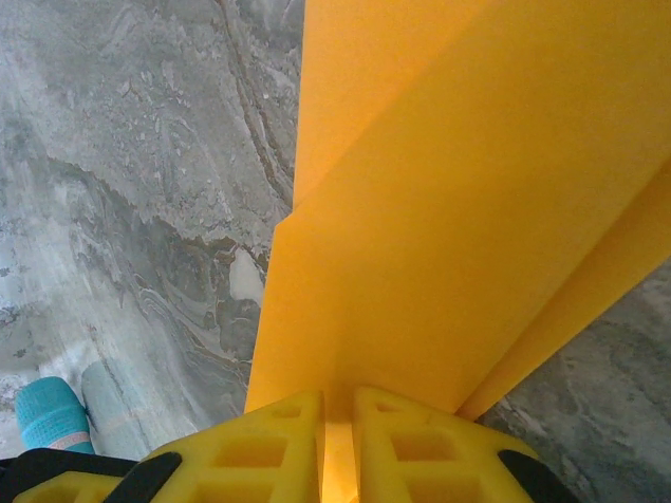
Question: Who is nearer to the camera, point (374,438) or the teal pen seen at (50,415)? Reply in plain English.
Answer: Between the teal pen seen at (50,415) and point (374,438), the nearer to the camera turns out to be point (374,438).

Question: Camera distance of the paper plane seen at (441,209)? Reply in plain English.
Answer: In camera coordinates, the paper plane seen at (441,209) has a depth of 0.071 m.

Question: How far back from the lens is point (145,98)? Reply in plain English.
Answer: The camera is separated from point (145,98) by 0.155 m.

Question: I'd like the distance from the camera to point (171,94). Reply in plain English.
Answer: The z-distance from the camera to point (171,94) is 0.139 m.

